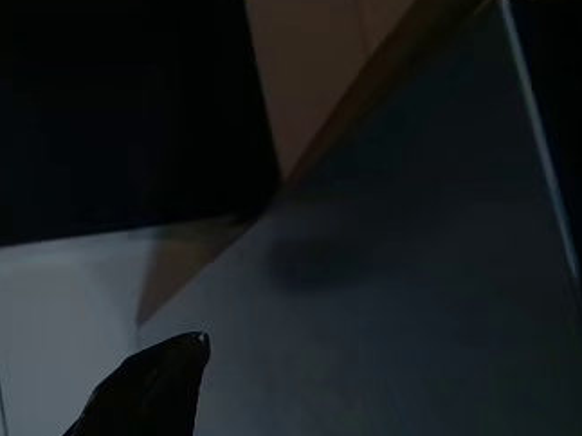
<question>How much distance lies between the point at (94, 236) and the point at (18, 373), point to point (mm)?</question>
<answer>159</answer>
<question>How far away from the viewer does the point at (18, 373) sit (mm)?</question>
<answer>751</answer>
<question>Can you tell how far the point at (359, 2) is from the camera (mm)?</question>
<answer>981</answer>
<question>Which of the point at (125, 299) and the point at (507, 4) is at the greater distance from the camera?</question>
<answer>point at (125, 299)</answer>
